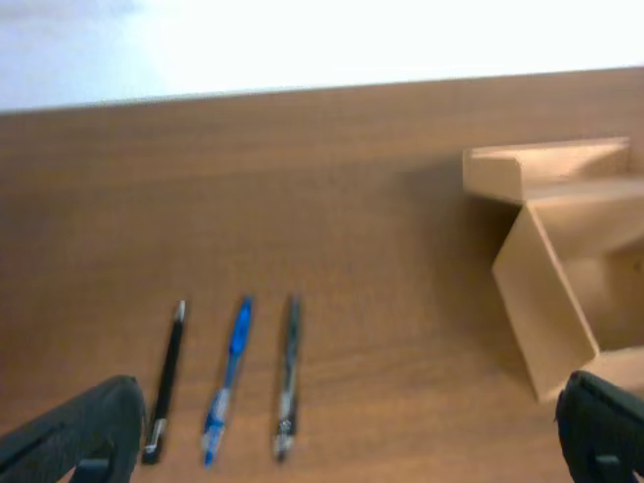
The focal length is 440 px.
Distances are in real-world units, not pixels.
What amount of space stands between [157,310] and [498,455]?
318mm

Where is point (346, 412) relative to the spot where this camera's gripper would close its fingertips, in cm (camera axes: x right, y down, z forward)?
(1.4, 10.4, 25.6)

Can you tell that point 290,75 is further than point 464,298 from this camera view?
Yes

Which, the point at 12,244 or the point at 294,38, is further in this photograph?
the point at 294,38

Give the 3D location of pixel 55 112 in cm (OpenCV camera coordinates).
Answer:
(-34.5, -16.8, 59.1)

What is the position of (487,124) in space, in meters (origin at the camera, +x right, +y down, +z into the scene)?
(0.212, -0.150, 0.542)

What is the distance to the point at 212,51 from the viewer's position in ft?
1.833

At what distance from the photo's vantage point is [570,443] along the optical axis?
0.281 feet

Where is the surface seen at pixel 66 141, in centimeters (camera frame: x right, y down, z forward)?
(-31.2, -12.3, 55.7)

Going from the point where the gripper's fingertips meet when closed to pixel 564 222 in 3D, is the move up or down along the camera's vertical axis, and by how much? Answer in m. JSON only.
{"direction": "up", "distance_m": 0.051}

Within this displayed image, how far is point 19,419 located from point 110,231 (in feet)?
0.615

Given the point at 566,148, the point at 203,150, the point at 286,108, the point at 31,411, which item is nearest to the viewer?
the point at 31,411

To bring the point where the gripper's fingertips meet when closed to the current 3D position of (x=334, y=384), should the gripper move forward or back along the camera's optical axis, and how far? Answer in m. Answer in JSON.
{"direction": "forward", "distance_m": 0.269}

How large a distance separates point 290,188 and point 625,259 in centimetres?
35.9

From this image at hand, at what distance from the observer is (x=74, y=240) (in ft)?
1.531

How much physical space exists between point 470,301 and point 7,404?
0.404 m

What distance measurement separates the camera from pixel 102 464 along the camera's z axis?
86 millimetres

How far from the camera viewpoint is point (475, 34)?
564 mm

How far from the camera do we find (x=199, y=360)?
38.4 centimetres

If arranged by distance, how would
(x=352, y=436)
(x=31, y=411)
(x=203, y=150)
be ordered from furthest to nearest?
(x=203, y=150)
(x=31, y=411)
(x=352, y=436)

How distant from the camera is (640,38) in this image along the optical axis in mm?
584

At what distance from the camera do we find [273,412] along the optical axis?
35.5 centimetres

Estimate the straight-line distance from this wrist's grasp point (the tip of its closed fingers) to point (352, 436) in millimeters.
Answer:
273

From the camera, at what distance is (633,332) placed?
37.2 centimetres

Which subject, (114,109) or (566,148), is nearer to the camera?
(566,148)

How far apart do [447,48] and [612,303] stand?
0.386 metres

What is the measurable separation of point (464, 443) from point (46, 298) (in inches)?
15.62
